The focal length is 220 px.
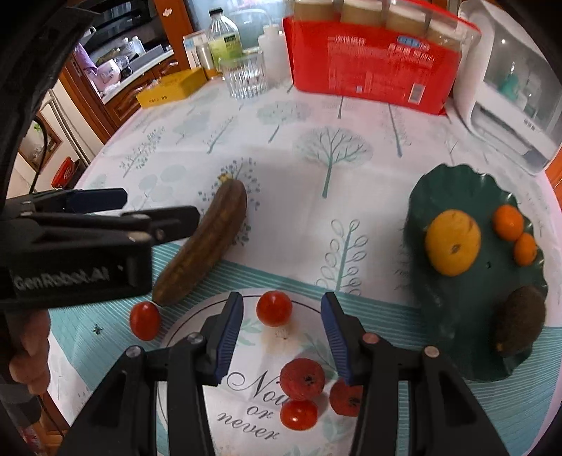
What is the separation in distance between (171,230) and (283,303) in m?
0.09

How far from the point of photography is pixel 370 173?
0.22 meters

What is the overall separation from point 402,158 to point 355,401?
0.867ft

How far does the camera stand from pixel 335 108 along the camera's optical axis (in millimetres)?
284

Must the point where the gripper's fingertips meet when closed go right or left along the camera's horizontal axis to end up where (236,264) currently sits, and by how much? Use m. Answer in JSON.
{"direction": "left", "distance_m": 0.042}

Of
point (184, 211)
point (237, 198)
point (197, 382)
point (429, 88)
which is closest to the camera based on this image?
point (197, 382)

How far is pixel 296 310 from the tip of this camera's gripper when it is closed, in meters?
0.04

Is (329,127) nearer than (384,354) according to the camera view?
No

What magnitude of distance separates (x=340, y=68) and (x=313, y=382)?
0.39 m

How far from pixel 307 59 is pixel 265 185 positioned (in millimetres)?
230

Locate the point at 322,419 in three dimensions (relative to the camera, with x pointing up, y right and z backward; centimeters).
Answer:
(-14.2, 3.2, -12.5)

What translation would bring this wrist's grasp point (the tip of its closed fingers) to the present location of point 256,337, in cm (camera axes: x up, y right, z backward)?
(-4.1, -2.1, -3.2)

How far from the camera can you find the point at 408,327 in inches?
5.81

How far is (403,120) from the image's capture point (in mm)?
261

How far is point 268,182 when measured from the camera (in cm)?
22.8

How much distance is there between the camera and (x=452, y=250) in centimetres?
12.6

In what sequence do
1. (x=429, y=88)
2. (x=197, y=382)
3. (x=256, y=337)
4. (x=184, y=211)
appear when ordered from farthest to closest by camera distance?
(x=429, y=88), (x=256, y=337), (x=184, y=211), (x=197, y=382)

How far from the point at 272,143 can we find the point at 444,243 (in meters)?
0.23

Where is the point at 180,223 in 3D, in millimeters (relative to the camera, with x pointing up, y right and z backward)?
(9, -50, -97)

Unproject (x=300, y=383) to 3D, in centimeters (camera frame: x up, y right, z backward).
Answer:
(-9.5, 1.3, -12.0)

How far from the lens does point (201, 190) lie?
23.7 centimetres

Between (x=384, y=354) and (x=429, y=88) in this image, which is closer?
(x=384, y=354)

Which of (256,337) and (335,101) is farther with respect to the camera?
(335,101)

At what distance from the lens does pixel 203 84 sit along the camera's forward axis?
40.5 cm

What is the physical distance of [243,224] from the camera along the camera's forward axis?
0.21 metres

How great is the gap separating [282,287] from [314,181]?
11.7 centimetres

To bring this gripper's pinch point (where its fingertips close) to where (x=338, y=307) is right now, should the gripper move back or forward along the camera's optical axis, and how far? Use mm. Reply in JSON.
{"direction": "back", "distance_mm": 26}
